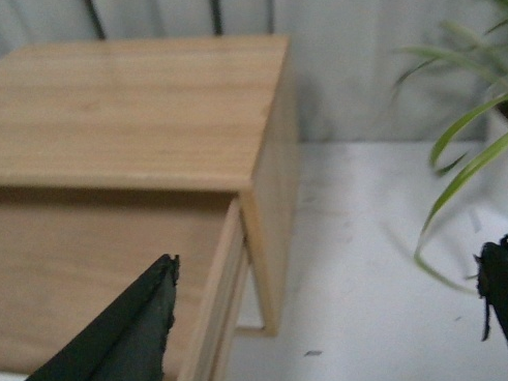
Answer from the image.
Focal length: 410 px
<question>Sliding the drawer at (39, 258) straight sideways out of the frame, which way is the shorter trip, right or left?</question>
<answer>left</answer>
<question>To move the drawer at (39, 258) to the centre of the picture, should it be slid left or right?</question>
<answer>right</answer>
